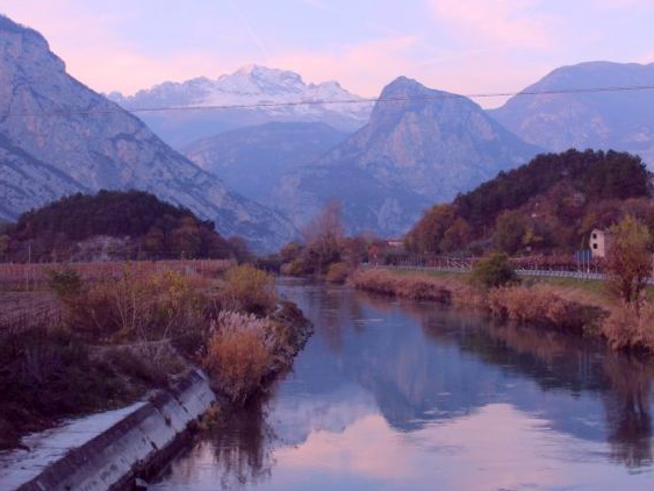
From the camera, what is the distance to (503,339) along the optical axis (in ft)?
158

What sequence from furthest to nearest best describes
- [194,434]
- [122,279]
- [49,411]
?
[122,279] > [194,434] > [49,411]

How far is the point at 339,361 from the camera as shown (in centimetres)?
4067

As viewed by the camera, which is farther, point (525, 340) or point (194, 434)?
point (525, 340)

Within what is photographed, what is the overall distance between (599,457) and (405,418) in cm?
730

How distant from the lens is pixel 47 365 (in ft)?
68.0

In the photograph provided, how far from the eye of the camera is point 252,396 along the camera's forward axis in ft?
101

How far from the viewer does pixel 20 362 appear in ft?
66.7

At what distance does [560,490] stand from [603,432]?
6.63m

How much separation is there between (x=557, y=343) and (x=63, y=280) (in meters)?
24.3

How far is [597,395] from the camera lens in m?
30.8

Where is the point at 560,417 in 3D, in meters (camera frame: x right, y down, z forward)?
(6.68, 4.90, 27.25)

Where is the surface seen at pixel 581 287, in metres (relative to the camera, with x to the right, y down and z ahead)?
(15.65, 2.61, 58.40)

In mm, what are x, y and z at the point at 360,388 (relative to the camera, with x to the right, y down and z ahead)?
(1209, 5094, 34250)

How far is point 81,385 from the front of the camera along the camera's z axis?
21171mm

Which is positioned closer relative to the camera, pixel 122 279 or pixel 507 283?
pixel 122 279

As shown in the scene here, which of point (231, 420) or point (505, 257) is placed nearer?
point (231, 420)

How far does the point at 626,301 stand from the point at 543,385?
13446 millimetres

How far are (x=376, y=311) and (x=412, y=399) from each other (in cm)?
3714

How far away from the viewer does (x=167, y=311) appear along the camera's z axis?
33.4 m

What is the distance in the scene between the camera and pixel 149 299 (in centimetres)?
3279

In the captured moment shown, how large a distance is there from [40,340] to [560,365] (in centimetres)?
2227

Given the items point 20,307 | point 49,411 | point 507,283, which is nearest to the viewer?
point 49,411
